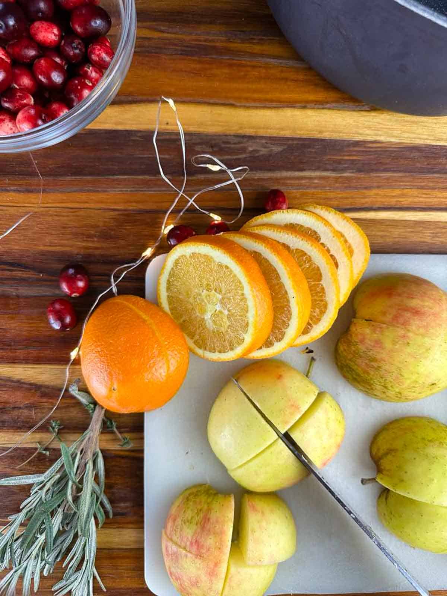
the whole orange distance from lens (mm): 465
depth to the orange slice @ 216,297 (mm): 482
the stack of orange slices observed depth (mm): 468
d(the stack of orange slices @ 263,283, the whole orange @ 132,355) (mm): 85
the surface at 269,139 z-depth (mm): 537
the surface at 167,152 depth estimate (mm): 532
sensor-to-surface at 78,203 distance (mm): 529
